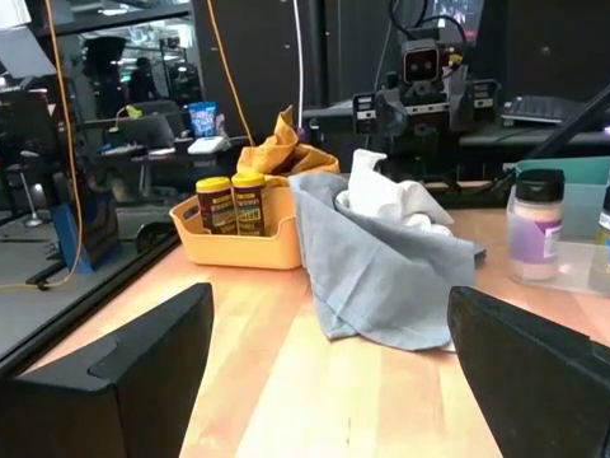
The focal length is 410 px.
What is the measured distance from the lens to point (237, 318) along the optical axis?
44.2 centimetres

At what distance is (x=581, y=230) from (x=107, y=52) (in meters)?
3.802

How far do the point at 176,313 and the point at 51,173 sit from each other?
8.890 ft

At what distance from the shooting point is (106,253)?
2930mm

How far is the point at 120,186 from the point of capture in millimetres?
3444

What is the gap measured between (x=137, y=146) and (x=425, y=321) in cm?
234.5

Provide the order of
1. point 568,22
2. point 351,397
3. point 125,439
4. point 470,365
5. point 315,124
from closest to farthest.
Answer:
point 125,439 → point 470,365 → point 351,397 → point 315,124 → point 568,22

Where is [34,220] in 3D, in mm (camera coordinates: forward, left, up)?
(3872, 2650, 82)

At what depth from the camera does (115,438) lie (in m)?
0.060

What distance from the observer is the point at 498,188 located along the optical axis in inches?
27.67

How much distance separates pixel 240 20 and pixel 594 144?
2034 millimetres

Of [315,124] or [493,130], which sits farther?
[315,124]

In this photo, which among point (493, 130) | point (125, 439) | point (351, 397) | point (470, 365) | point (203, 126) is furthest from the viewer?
point (203, 126)

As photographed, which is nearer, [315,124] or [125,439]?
[125,439]

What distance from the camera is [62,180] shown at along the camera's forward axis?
247.5 cm

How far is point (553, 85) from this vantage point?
1.576 metres

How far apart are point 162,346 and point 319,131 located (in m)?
1.157

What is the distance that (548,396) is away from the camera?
71mm

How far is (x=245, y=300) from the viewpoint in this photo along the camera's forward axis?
1.560 feet

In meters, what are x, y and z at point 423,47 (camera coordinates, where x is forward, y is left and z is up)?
(0.539, -0.152, 0.234)

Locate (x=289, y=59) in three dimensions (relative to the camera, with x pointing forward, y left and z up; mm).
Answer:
(2316, 93, 954)

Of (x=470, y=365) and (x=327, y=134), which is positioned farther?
(x=327, y=134)

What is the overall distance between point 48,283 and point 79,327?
2660 millimetres
